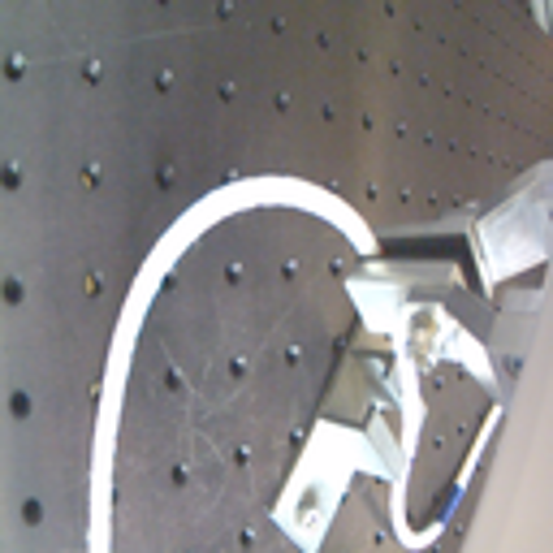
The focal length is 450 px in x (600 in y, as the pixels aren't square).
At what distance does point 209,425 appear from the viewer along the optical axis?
0.15 m

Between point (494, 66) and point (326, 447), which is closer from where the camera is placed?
point (326, 447)

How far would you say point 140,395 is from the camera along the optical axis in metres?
0.14

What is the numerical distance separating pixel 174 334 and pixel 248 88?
72 mm

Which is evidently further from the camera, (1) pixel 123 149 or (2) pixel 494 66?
(2) pixel 494 66

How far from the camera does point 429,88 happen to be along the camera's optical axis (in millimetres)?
231

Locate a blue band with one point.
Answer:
(442,511)

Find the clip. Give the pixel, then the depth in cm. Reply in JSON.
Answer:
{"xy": [356, 421], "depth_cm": 16.0}

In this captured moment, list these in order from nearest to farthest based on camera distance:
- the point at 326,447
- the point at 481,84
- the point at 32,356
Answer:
1. the point at 32,356
2. the point at 326,447
3. the point at 481,84

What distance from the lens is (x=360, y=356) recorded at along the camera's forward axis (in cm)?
17.9

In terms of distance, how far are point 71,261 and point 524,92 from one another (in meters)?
0.34

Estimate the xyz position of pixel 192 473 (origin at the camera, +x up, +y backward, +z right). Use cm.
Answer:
(-4.9, -14.5, -2.7)

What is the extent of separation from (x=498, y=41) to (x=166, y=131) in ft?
0.88

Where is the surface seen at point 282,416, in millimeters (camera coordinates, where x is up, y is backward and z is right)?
(-40, -167, 4)

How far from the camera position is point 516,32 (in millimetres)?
315

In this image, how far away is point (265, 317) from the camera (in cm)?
16.4

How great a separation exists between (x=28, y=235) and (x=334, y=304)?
0.12 m

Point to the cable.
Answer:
(209,209)

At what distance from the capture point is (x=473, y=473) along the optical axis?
251mm

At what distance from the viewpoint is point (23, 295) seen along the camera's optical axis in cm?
11.5

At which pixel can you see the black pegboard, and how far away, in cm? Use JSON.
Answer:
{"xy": [131, 131], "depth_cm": 13.6}
